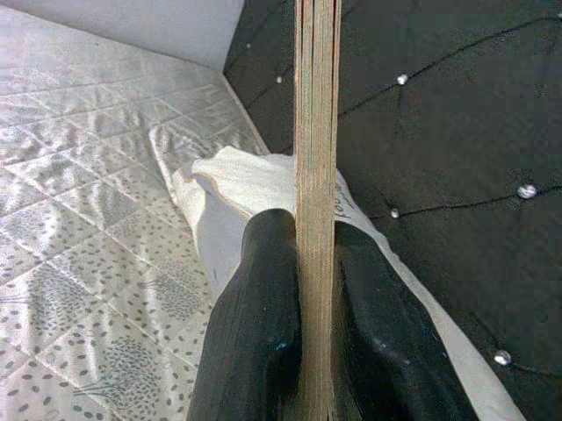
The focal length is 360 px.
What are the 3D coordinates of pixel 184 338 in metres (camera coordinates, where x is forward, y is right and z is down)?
(0.472, -0.135, 0.169)

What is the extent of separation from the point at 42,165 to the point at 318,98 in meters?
0.65

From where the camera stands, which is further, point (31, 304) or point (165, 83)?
point (165, 83)

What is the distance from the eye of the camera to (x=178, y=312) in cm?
49.6

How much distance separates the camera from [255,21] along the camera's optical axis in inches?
43.00

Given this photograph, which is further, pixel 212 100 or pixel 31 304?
pixel 212 100

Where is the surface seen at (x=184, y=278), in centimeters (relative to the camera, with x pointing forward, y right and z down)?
(54.6, -15.6, 10.5)

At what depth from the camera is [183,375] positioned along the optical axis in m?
0.43

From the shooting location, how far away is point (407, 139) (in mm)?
622

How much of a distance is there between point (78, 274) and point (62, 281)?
2.1 centimetres

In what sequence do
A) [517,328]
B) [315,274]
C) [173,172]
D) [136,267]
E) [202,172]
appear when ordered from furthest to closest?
[173,172] → [202,172] → [136,267] → [517,328] → [315,274]

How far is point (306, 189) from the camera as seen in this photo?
0.273 ft

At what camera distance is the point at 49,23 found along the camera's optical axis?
1.00 meters

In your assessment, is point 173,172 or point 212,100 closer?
point 173,172

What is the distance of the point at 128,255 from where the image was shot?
1.746ft

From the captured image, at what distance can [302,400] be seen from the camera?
0.07 m

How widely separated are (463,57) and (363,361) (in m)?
0.62

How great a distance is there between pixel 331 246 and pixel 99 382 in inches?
16.36

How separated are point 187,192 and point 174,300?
18.9 cm

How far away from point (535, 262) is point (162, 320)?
1.596ft

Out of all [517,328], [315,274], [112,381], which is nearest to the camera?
[315,274]

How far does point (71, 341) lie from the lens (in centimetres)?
40.6

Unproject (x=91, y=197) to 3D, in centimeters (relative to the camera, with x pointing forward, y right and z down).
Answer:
(58.4, -32.0, -2.0)
